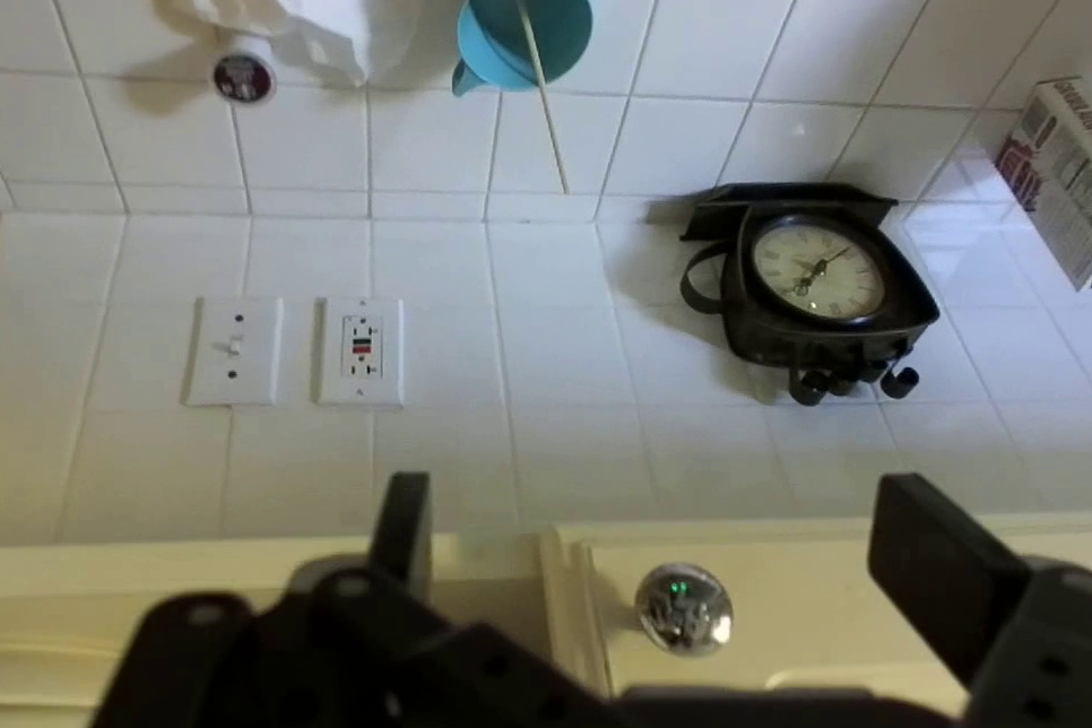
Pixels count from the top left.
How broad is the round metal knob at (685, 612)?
3.0 centimetres

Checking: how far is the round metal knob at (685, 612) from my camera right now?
25.5 centimetres

